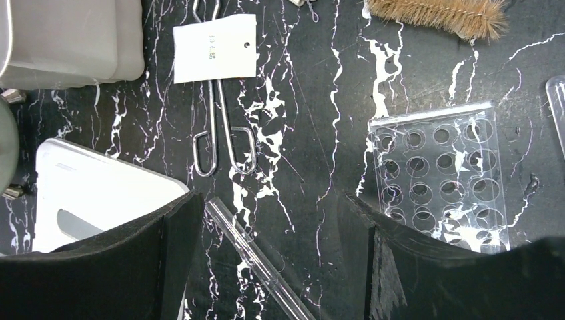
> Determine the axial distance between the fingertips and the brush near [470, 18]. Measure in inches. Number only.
4.4
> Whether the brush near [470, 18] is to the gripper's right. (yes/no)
Yes.
